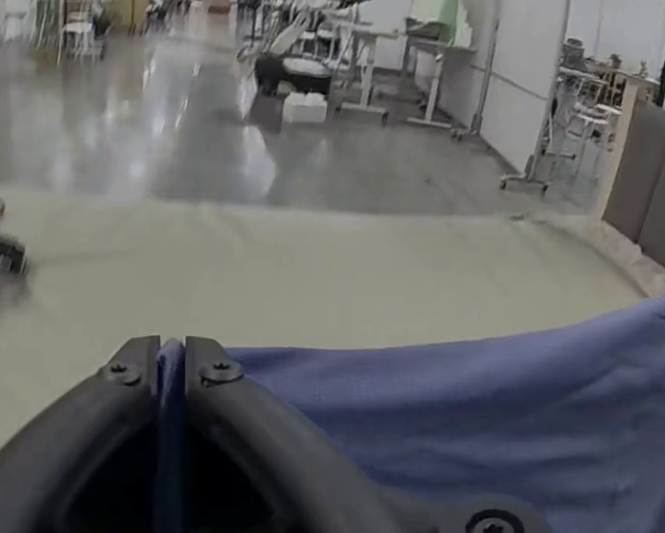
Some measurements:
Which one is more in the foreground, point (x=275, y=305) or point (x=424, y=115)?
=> point (x=275, y=305)
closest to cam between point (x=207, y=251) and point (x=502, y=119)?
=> point (x=207, y=251)
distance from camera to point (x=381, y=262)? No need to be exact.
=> 91 centimetres
